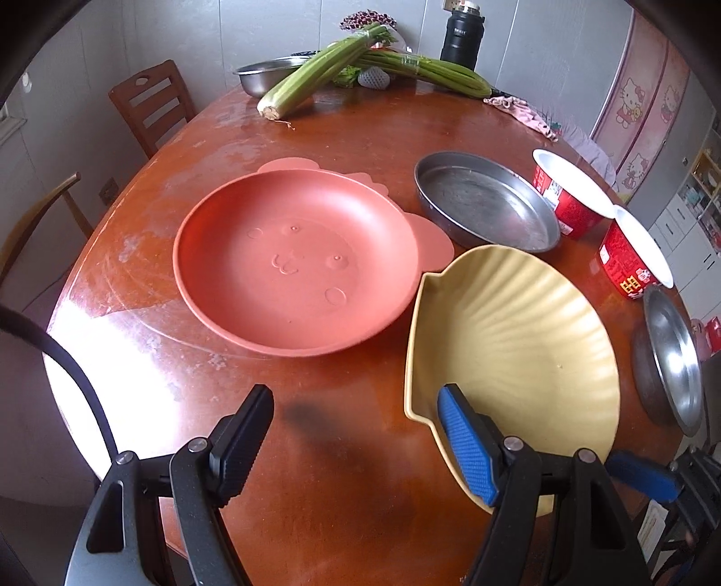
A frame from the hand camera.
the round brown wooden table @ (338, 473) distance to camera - 114 mm
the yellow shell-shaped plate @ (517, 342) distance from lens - 147 mm
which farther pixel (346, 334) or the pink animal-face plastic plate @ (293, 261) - The pink animal-face plastic plate @ (293, 261)
